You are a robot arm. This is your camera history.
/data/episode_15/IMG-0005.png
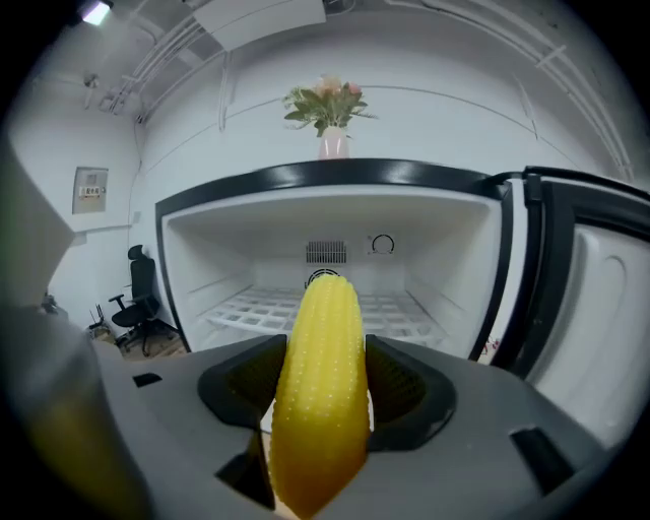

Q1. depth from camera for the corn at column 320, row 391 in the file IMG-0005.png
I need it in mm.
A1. 65

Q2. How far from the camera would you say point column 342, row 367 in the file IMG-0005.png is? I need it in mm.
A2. 76

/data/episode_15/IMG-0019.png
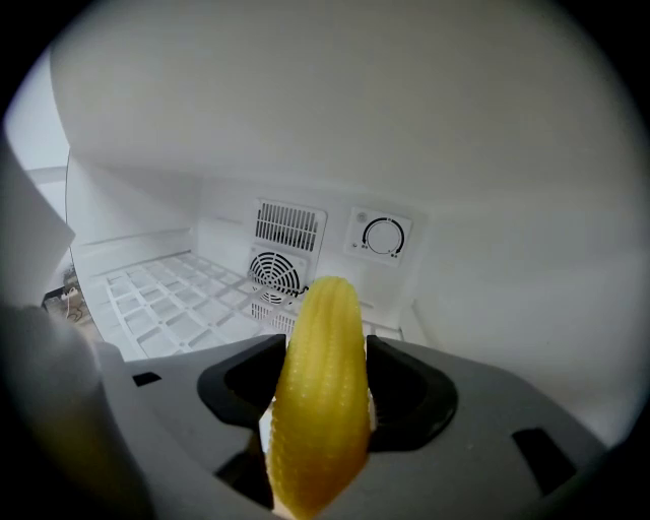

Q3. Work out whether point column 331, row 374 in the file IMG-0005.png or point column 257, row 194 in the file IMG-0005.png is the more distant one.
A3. point column 257, row 194 in the file IMG-0005.png

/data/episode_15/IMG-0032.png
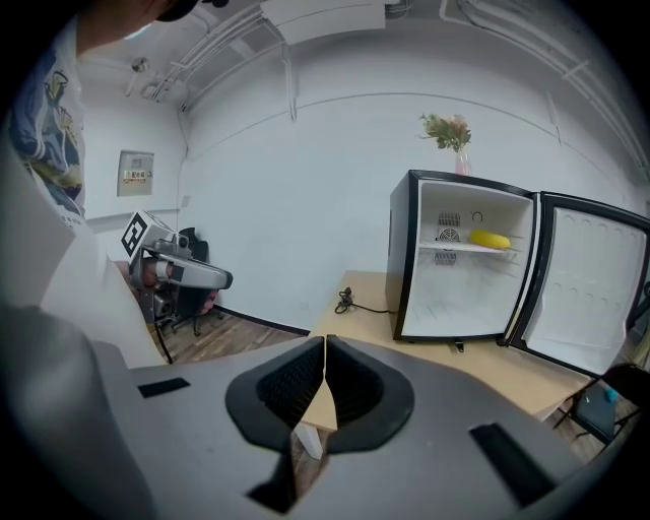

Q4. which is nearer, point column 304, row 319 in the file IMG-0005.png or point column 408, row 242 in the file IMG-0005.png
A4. point column 304, row 319 in the file IMG-0005.png

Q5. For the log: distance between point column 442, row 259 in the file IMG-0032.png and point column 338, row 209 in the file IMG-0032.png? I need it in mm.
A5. 762

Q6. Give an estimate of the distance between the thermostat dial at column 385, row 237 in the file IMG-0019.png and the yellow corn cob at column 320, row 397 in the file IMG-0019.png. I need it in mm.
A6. 159

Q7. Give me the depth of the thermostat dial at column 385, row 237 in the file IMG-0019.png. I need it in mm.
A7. 168

